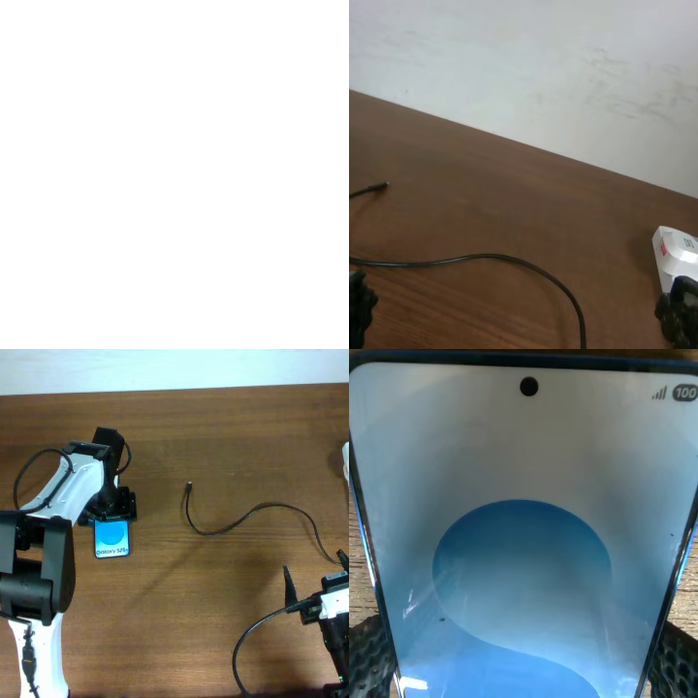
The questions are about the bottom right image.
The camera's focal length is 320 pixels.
The gap between the jaw tips and the phone at column 526, row 492 is about 49 millimeters.
